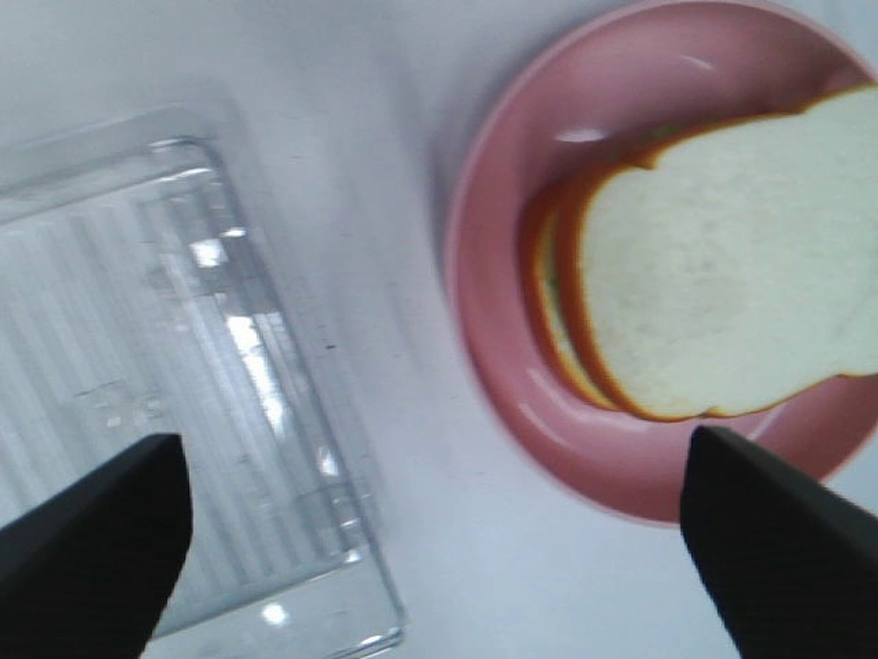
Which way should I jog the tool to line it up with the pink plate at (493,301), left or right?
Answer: right
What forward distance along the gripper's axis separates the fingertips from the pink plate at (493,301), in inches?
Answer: 6.0
